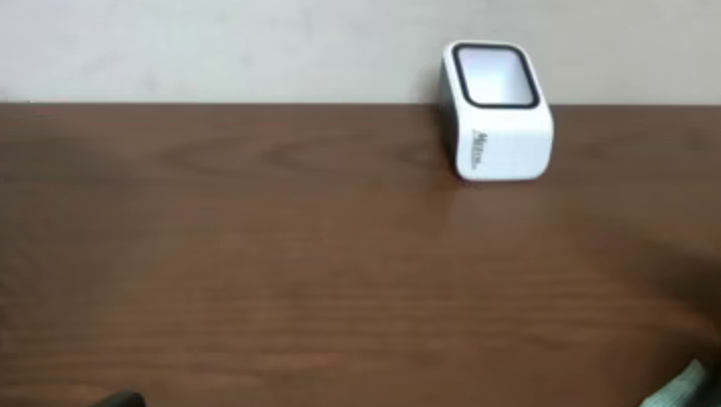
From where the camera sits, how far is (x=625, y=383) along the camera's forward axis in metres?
0.402

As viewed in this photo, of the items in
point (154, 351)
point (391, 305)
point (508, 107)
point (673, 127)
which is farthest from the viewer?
point (673, 127)

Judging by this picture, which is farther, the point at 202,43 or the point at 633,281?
the point at 202,43

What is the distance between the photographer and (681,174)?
61.9 cm

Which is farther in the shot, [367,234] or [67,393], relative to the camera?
[367,234]

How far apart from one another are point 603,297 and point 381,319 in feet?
0.549

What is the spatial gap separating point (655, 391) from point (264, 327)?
255 mm

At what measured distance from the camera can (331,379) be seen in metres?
0.400

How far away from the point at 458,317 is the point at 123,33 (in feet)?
1.339

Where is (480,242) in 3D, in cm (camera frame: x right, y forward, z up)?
(9.6, 51.5, -3.1)

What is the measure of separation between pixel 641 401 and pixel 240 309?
0.264 meters

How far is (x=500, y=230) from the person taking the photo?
1.734 ft

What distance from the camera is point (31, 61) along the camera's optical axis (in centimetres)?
63.8

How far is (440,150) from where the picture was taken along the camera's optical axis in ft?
2.054

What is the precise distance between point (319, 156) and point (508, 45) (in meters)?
0.209

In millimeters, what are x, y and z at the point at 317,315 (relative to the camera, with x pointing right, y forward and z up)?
(-27, 444, -74)

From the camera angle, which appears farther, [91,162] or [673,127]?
[673,127]

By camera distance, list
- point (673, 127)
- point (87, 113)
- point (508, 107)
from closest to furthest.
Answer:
point (508, 107) < point (87, 113) < point (673, 127)

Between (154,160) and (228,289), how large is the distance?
0.176m

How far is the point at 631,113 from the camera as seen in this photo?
2.369ft

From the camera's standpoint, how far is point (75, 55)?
0.639 metres

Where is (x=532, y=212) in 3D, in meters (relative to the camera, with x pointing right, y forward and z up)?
(0.150, 0.553, -0.008)

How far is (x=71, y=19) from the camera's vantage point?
619mm
